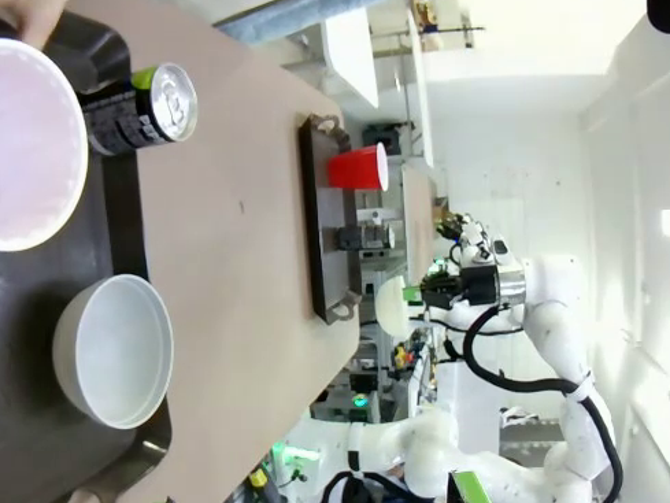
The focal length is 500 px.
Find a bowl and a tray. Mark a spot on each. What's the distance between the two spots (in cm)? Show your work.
Bowl: pixel (114, 339), depth ≈ 38.4 cm
Tray: pixel (328, 296), depth ≈ 92.9 cm
Difference across the image ≈ 22.3 cm
Depth difference = 92.9 − 38.4 = 54.5 cm
Distance = √(difference across the image² + depth difference²) = √(22.3² + 54.5²) = 58.9 cm
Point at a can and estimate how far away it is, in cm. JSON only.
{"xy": [141, 111], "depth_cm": 31.8}
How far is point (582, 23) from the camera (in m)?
2.96
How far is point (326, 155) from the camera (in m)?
0.92
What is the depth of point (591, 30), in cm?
296.2
